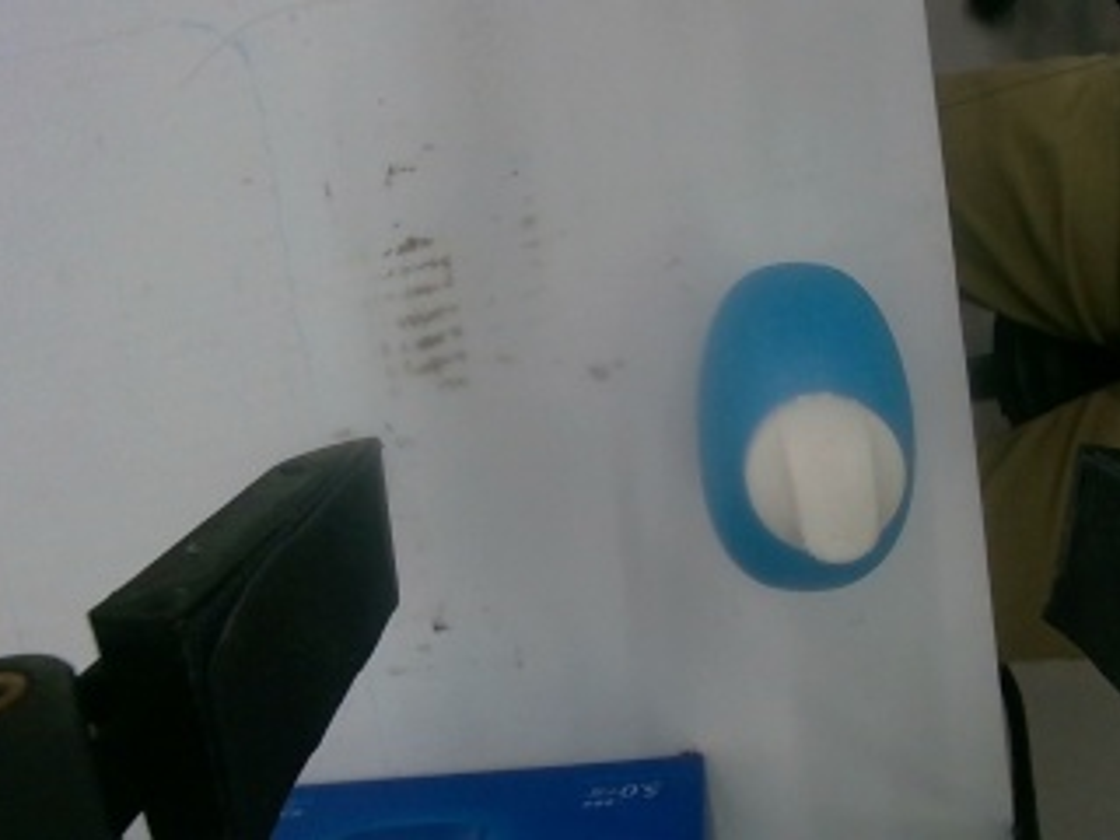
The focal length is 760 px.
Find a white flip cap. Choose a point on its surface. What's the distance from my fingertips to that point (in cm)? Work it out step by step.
Where the fingertips would meet: pixel (710, 471), depth ≈ 11.4 cm
White flip cap: pixel (820, 477), depth ≈ 15.0 cm
Forward = object depth - fingertip depth = 15.0 - 11.4 = 3.6 cm
Right of the fingertips ≈ 2.5 cm
Down from the fingertips ≈ 0.4 cm
Total distance = √(forward² + right² + down²) = √(3.6² + 2.5² + 0.4²) = 4.4 cm
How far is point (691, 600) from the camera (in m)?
0.35
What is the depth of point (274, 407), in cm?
36.2
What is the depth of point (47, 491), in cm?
37.4
